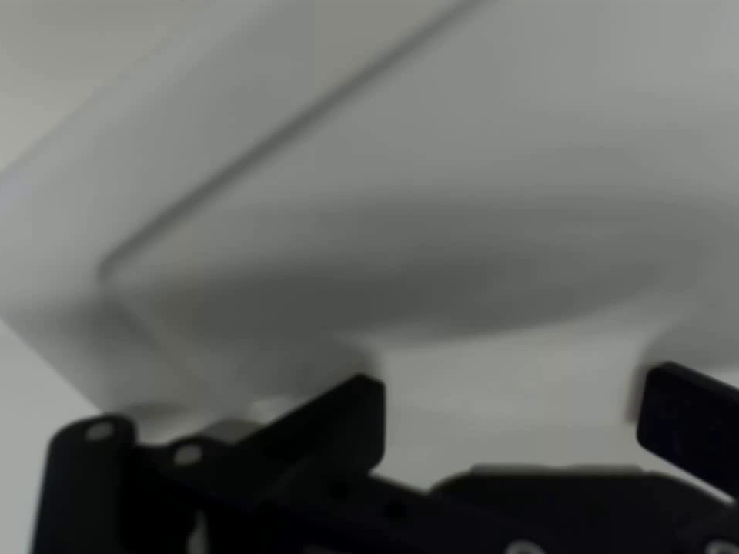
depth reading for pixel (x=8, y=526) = 28.1 centimetres
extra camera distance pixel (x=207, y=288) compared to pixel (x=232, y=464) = 4.8 centimetres
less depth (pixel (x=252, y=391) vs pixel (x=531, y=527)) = pixel (x=531, y=527)
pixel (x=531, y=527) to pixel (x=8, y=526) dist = 30.0 centimetres
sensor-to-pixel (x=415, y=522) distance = 7.9 centimetres
